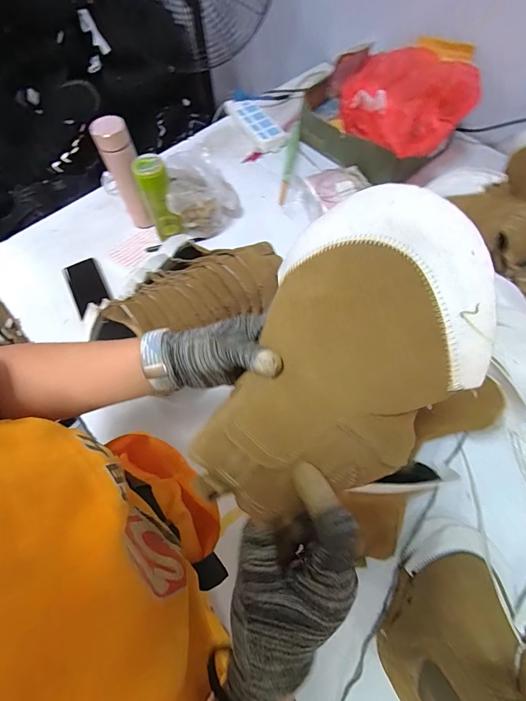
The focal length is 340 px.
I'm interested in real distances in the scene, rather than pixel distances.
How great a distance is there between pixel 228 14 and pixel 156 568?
1543 mm

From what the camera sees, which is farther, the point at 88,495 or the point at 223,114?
the point at 223,114

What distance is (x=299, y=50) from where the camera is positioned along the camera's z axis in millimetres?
1532

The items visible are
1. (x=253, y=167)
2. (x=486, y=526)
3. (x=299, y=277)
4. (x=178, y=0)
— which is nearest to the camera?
(x=299, y=277)

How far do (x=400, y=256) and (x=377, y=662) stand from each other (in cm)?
56.1

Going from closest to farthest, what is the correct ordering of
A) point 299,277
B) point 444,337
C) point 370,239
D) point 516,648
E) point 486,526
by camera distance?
point 444,337 → point 370,239 → point 299,277 → point 516,648 → point 486,526

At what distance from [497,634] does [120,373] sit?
23.41 inches

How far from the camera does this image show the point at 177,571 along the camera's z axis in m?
0.277

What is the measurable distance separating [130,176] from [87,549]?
0.752 meters

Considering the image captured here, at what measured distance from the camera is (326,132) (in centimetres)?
91.7

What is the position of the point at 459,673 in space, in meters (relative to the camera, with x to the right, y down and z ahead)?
(0.223, 0.369, 0.388)

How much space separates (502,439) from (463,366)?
1.661ft

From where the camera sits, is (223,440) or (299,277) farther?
(299,277)

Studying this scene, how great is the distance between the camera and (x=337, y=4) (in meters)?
1.431

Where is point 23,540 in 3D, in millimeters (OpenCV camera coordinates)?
(-142, 113, 198)

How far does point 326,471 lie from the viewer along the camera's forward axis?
9.59 inches

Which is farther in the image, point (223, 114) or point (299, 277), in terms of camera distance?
point (223, 114)

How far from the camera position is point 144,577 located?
0.248m

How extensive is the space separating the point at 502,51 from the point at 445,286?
2.282 metres

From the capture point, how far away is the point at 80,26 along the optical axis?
140.0 cm

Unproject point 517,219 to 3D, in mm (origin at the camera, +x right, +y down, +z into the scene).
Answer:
(448, -231, 619)

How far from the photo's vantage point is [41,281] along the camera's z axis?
831mm

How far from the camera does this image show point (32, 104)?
145.8cm
